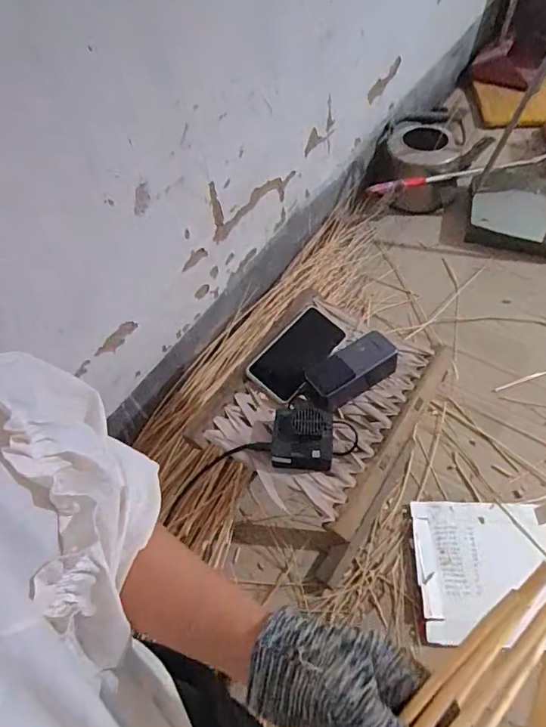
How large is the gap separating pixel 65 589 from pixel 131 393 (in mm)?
563

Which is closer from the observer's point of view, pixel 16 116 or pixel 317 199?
pixel 16 116

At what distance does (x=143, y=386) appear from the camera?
85.1 cm

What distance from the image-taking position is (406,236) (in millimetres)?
1342

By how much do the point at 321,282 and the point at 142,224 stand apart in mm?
573

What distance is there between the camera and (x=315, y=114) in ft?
3.221

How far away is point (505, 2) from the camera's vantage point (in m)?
1.932

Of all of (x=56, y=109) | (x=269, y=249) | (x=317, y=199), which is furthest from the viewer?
(x=317, y=199)

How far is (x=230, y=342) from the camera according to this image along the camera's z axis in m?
1.019

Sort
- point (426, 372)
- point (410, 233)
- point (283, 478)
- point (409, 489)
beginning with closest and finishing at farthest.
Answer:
point (283, 478) < point (426, 372) < point (409, 489) < point (410, 233)

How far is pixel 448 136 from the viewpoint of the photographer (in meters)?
1.352

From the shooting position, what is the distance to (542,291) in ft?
3.898

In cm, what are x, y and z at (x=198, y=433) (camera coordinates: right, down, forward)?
(-9.9, 9.3, 62.6)

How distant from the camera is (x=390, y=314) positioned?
3.789 ft

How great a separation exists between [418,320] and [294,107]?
0.555m

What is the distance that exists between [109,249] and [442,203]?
108.3cm

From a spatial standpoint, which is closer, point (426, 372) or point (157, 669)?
point (157, 669)

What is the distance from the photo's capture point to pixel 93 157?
0.522 meters

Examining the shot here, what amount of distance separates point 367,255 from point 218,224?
55.5 cm

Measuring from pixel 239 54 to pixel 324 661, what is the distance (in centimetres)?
70.1

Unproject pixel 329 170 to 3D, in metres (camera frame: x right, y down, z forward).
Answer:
(0.139, -0.477, 1.159)

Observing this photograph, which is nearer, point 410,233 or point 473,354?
point 473,354

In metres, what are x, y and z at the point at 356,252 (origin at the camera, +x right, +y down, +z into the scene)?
(0.222, -0.295, 1.251)
